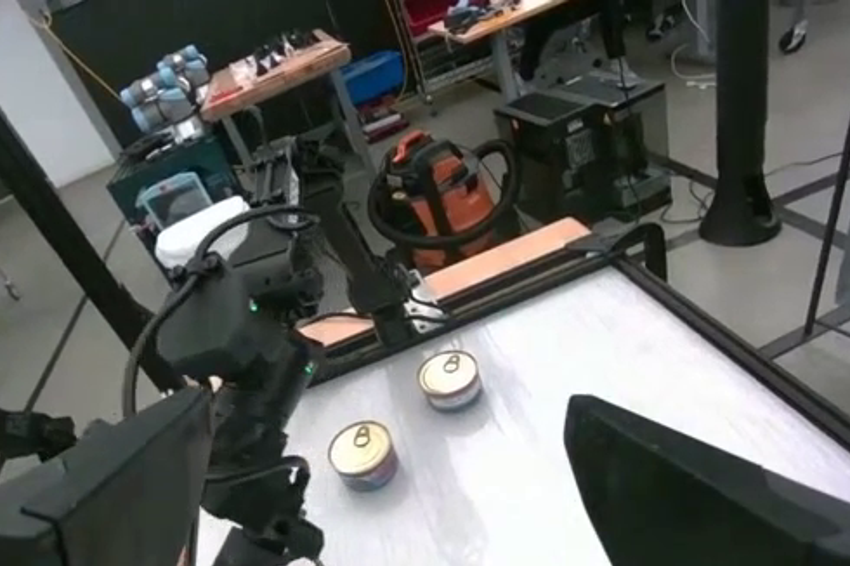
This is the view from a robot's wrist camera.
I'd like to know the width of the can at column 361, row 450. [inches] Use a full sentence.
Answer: A gripper closing on the can at column 361, row 450 needs an opening of about 3.0 in.
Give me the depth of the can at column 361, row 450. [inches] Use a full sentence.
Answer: In this image, the depth of the can at column 361, row 450 is roughly 28.5 in.
